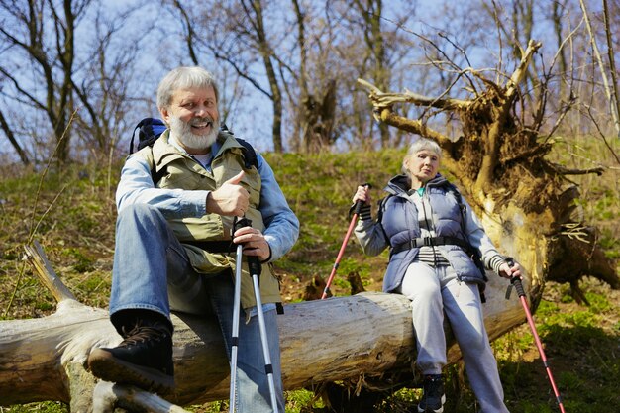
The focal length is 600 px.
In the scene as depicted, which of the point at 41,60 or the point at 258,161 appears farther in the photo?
the point at 41,60

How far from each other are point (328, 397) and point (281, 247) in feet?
5.29

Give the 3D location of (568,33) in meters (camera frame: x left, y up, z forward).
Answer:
(-2.20, 1.47, 5.07)

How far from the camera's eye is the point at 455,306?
4477mm

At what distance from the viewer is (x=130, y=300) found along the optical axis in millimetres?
2754

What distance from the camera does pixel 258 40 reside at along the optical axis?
2020 cm

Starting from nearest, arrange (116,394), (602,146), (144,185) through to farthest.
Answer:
1. (116,394)
2. (144,185)
3. (602,146)

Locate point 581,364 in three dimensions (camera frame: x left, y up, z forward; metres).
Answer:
(-2.75, -1.60, 6.03)

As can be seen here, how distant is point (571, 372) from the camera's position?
588 centimetres

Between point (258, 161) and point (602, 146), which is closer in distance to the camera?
point (258, 161)

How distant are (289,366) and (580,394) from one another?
3.12 m

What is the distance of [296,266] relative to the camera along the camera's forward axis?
26.8 feet

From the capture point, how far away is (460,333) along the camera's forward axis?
4.43m

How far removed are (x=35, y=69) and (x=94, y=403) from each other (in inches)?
616

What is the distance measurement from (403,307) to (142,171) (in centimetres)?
219

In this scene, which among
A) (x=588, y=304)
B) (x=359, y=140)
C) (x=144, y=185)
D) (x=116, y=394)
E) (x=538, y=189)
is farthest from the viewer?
(x=359, y=140)

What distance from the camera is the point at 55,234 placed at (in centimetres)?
779

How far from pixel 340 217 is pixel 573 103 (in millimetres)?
5376

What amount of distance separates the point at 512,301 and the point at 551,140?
9.71 ft

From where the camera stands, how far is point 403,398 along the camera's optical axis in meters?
5.01

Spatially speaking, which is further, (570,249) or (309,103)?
(309,103)

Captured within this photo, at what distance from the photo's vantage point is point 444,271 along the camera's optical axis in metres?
4.65

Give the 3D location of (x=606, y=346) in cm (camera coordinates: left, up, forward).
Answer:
(-317, -149, 636)
